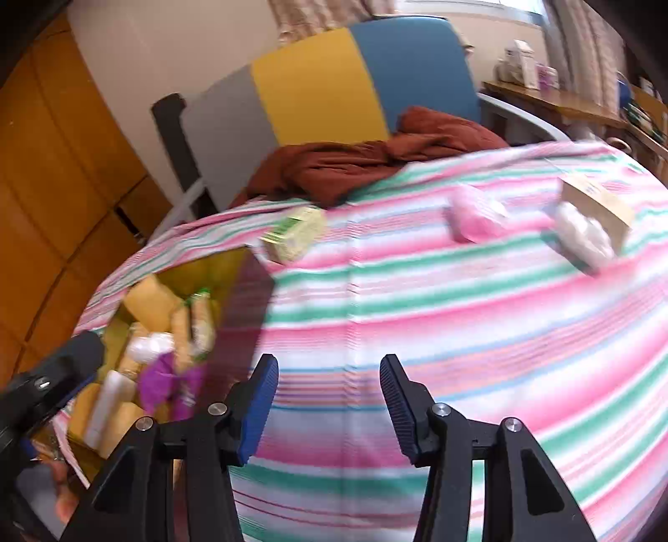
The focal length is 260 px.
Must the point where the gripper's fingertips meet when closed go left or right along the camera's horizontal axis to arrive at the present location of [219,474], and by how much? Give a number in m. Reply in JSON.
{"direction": "left", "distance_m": 0.027}

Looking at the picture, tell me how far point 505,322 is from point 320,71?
2.936 ft

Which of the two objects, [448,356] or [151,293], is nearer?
[448,356]

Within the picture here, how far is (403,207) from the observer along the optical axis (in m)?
0.284

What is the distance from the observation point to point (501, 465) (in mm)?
49

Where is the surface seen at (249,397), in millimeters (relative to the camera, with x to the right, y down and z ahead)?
(-27, 36, 79)

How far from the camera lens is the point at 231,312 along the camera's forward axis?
0.184 metres

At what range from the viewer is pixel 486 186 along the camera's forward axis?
0.264m

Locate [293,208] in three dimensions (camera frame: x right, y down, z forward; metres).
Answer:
(-0.052, -0.124, 0.367)

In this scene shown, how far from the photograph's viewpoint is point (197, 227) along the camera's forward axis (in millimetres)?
480

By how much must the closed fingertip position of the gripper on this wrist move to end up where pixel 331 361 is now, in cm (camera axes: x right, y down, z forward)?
(0.1, 1.5, 5.4)

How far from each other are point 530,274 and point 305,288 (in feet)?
0.686

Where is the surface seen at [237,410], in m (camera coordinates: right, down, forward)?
(-0.029, 0.039, 0.073)

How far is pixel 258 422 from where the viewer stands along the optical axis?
3.03 inches

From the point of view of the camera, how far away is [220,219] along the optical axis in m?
0.438

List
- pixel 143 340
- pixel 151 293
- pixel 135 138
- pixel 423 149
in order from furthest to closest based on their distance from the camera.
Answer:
1. pixel 135 138
2. pixel 423 149
3. pixel 151 293
4. pixel 143 340

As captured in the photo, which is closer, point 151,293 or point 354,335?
point 354,335

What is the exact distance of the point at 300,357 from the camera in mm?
194

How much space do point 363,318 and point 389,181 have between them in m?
0.203

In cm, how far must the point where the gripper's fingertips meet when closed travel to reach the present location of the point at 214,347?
8.5

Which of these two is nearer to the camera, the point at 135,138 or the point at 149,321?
the point at 149,321

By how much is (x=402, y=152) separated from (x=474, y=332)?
0.271 metres

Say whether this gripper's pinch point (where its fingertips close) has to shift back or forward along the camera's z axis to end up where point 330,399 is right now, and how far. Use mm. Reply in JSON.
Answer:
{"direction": "forward", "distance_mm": 34}

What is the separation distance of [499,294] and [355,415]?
14.5 cm

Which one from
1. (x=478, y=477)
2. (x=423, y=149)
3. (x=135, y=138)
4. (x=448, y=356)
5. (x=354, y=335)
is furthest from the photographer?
(x=135, y=138)

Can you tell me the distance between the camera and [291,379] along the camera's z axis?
183mm

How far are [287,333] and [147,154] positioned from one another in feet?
4.979
